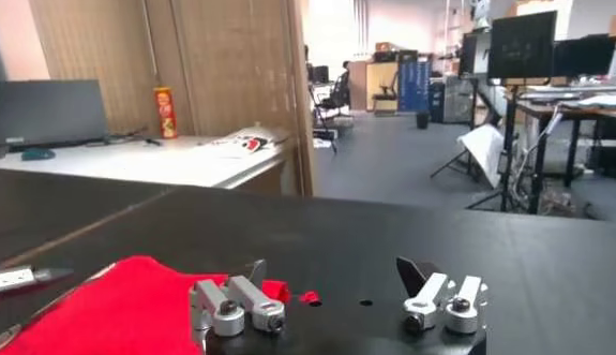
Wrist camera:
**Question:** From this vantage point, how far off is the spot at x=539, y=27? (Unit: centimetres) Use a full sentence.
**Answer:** In camera coordinates, the spot at x=539, y=27 has a depth of 177.9 cm.

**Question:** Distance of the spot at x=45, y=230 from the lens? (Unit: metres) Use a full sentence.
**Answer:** Seen from the camera, the spot at x=45, y=230 lies at a depth of 0.628 m.

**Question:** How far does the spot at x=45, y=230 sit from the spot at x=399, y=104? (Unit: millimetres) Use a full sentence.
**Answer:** Between the spot at x=399, y=104 and the spot at x=45, y=230, the distance is 6548 mm.

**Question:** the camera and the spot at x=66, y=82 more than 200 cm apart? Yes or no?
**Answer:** No.

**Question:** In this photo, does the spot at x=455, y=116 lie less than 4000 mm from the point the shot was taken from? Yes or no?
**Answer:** No.

